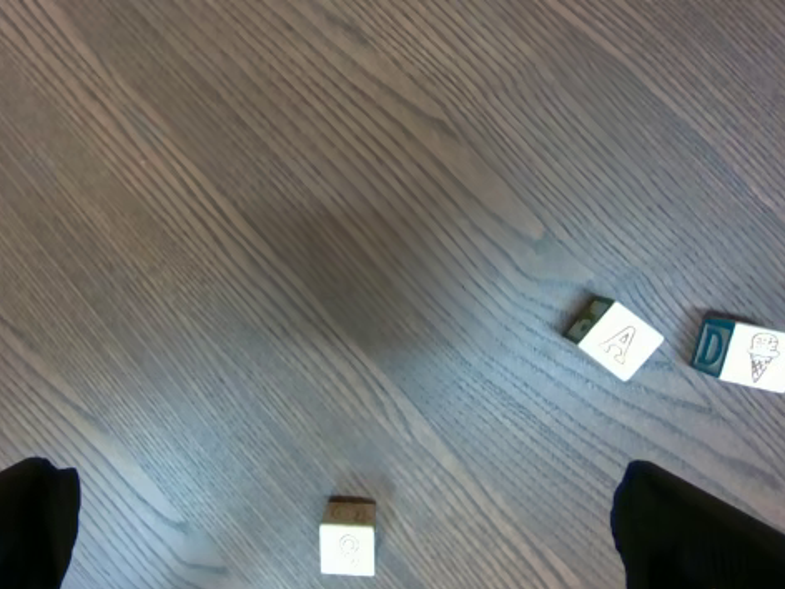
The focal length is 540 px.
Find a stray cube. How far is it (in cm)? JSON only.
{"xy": [346, 529], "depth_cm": 30.1}
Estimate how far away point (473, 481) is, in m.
0.316
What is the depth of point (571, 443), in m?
0.306
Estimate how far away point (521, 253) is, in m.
0.300
